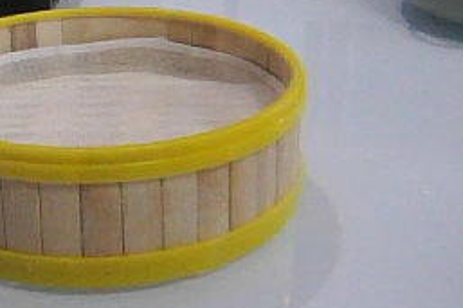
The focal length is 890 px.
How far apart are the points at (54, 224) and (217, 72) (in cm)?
20.0
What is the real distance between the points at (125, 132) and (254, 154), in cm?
10.2
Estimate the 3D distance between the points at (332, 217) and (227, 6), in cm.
39.4
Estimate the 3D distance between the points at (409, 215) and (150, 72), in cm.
19.2
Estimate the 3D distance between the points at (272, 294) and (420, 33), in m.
0.41
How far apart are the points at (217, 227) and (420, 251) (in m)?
0.11
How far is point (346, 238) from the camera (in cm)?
44.7
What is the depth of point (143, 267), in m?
0.40
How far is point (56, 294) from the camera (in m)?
0.40
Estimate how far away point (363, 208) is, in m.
0.47
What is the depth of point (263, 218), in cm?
42.6
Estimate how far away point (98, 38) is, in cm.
57.7
